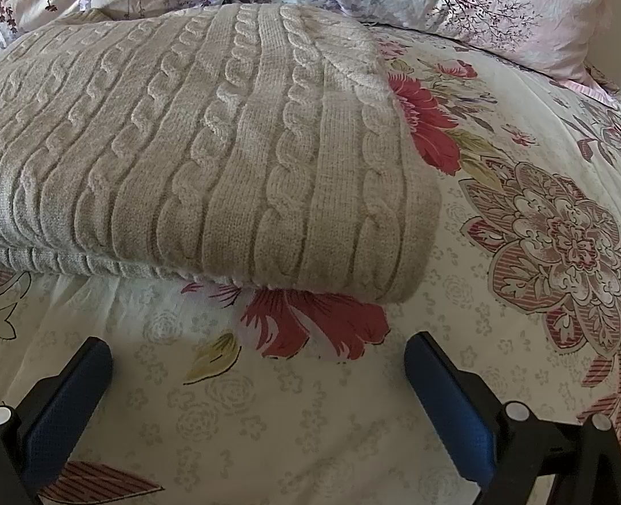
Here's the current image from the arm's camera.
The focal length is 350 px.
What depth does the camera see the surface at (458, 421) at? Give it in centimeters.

7.7

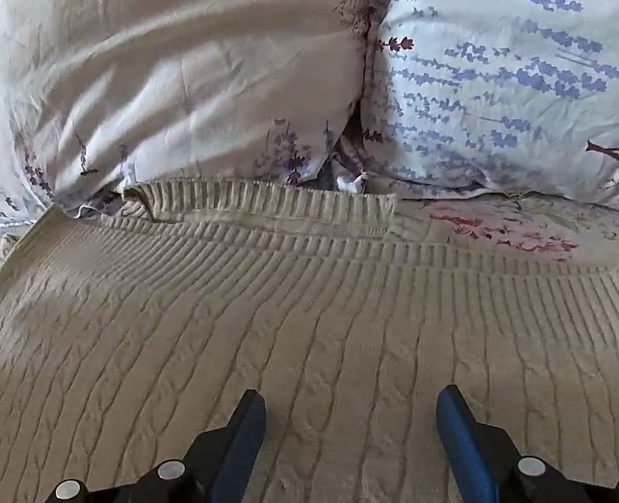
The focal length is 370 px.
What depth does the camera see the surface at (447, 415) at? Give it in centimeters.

9.6

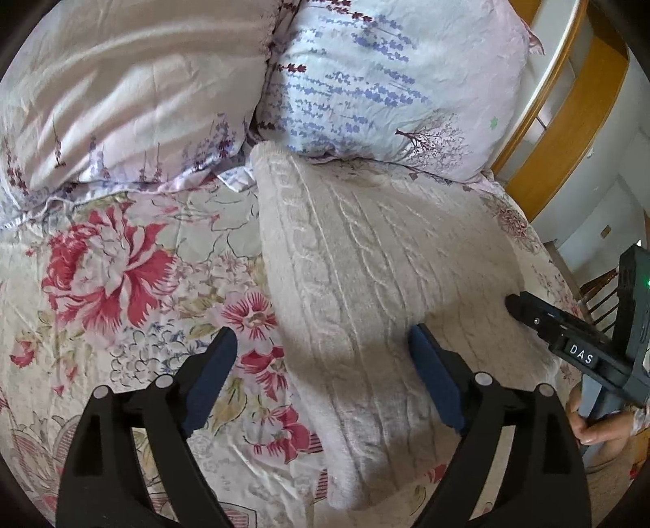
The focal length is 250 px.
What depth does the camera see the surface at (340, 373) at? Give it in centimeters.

9.5

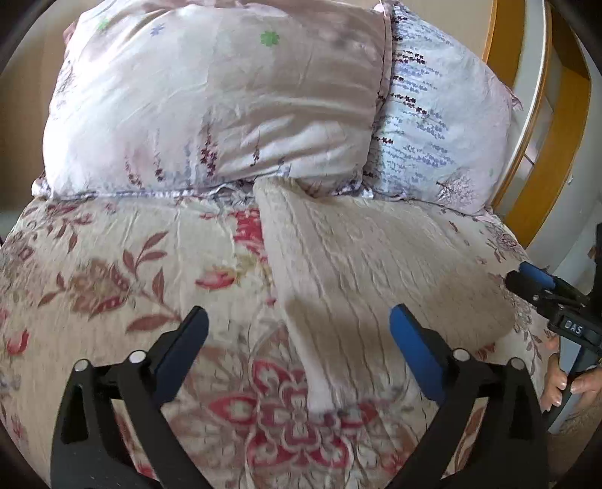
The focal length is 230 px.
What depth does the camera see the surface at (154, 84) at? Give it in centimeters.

16.3

